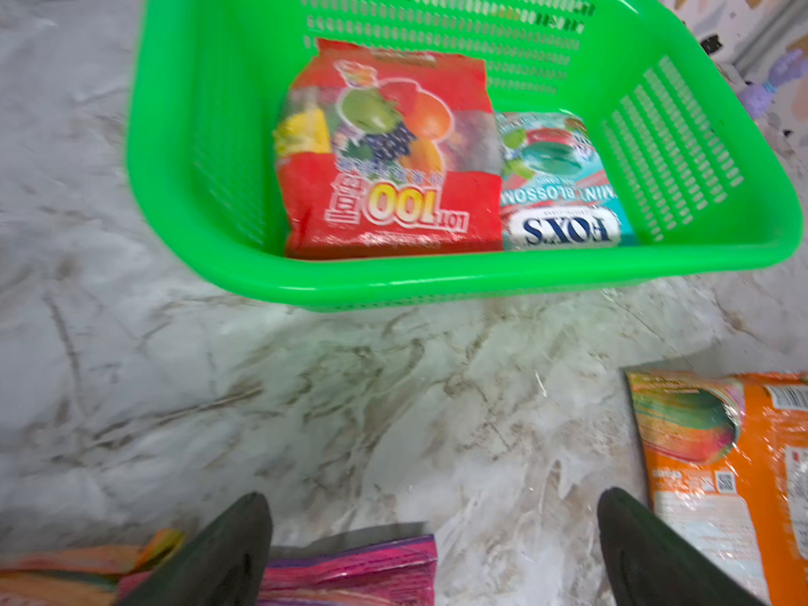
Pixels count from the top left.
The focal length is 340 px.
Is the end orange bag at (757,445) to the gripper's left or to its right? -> right
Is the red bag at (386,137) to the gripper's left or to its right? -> left
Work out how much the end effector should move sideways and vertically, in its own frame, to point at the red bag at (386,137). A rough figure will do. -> 0.03 m to the left, then 0.09 m up
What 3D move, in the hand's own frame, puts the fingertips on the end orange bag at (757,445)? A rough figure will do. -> 0.19 m to the right, then 0.07 m down, then 0.09 m forward
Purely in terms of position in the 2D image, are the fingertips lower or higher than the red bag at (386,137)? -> lower
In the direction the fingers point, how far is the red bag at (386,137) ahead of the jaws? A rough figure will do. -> 0.16 m
